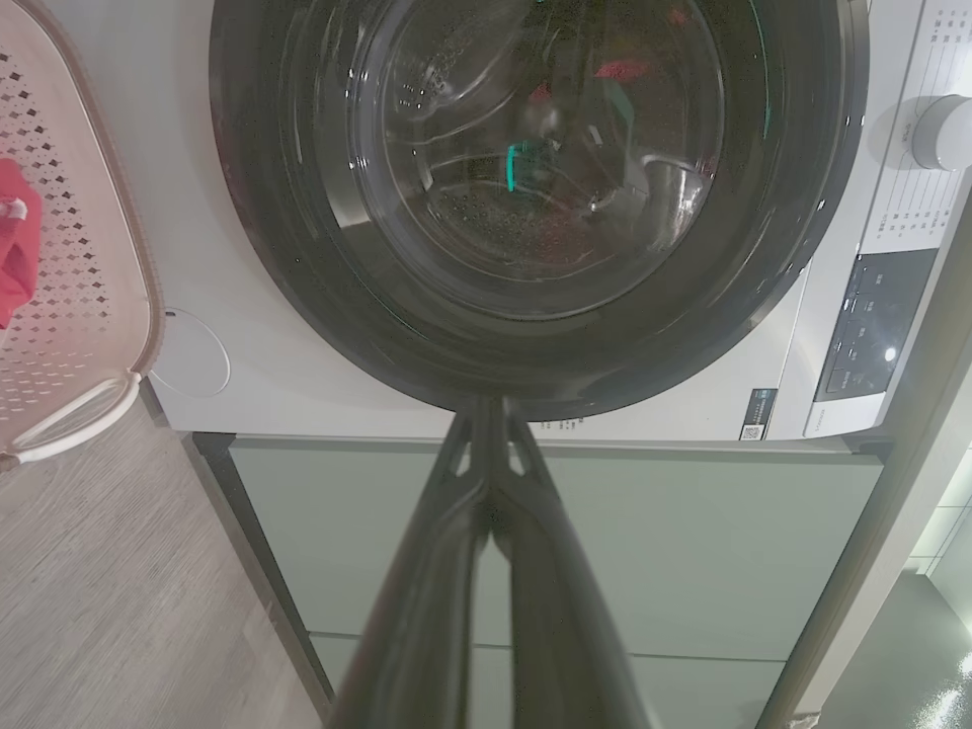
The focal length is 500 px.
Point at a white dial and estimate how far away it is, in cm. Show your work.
Location: (950, 133)
Endpoints: (948, 170), (957, 96)
Span in pixels = √((957 - 948)² + (170 - 96)²) = 75 px
Physical span ≈ 5.5 cm
Depth = focal length · physical span / span in pixels = 500 · 5.5 / 75 = 36.7 cm
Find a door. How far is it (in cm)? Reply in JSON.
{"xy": [767, 254], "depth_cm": 40.8}
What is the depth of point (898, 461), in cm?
55.6
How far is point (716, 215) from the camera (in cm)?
41.8
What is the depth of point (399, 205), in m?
0.485
